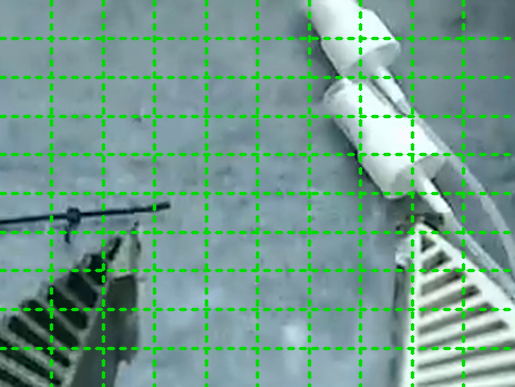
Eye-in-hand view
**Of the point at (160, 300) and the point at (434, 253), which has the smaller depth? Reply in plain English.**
the point at (434, 253)

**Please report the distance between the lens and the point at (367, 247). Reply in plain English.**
Close to 10.7 inches.

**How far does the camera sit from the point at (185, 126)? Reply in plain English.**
Depth: 11.6 inches.

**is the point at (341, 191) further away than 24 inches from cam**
no

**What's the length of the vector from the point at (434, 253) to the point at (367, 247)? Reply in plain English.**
Looks like 6.1 inches.

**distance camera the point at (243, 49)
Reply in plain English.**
12.0 inches.

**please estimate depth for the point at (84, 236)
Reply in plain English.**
11.1 inches or so.

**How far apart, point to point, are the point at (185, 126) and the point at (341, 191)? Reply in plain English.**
~2.4 inches

